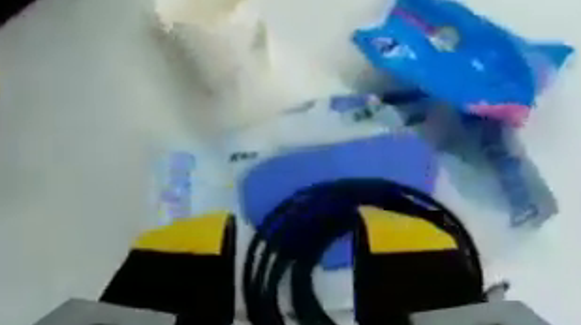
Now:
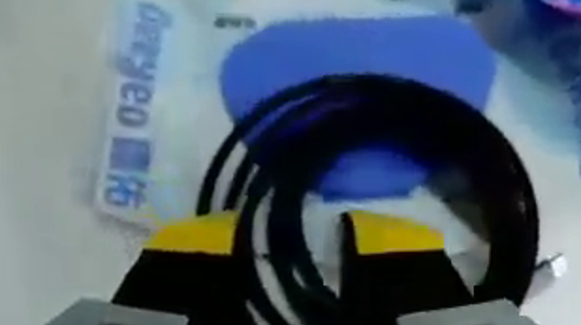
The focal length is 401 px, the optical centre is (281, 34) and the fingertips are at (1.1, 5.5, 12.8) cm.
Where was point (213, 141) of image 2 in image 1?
[242, 243]
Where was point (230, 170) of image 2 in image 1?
[256, 260]
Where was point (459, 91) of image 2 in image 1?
[413, 184]
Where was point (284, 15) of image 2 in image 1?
[280, 146]
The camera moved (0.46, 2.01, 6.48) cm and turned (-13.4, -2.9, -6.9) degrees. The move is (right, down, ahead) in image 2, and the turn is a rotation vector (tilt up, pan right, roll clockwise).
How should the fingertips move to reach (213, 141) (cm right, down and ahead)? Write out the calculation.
In image 1: (242, 243)
Lens distortion: too large to triangulate
Depth ≈ 15.0 cm
Right of the camera ≈ -2.7 cm
Down from the camera ≈ 4.2 cm
From the fingertips = (right, down, depth) - fingertips = (-2.7, 4.2, 15.0) - (1.1, 5.5, 12.8) = (-3.8, -1.3, 2.2) cm
Between the fingers? no
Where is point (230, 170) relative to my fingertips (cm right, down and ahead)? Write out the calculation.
In image 1: (256, 260)
Lens distortion: too large to triangulate
Depth ≈ 13.9 cm
Right of the camera ≈ -1.9 cm
Down from the camera ≈ 4.9 cm
From the fingertips = (right, down, depth) - fingertips = (-1.9, 4.9, 13.9) - (1.1, 5.5, 12.8) = (-3.0, -0.6, 1.1) cm
Between the fingers? maybe
